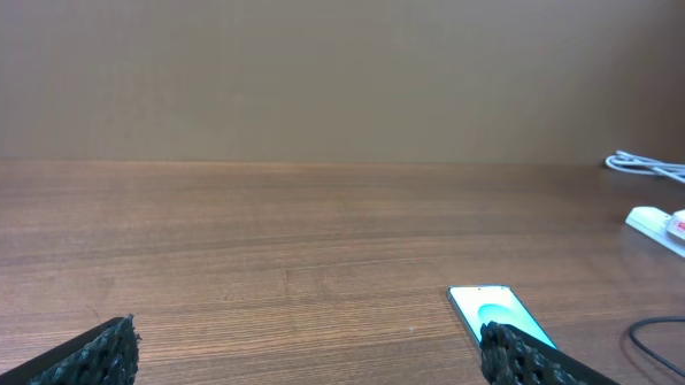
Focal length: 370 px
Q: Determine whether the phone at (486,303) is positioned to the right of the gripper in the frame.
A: yes
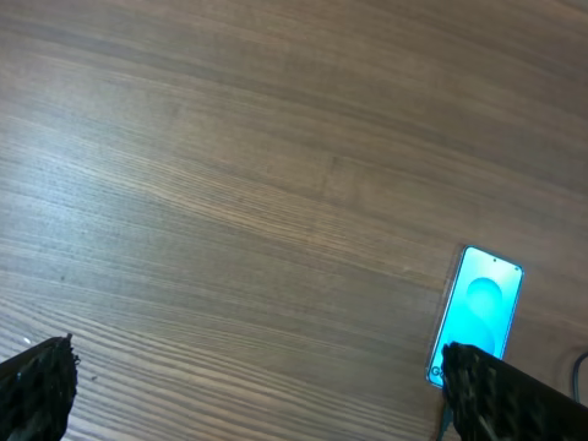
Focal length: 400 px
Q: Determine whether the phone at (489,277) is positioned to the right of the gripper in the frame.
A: yes
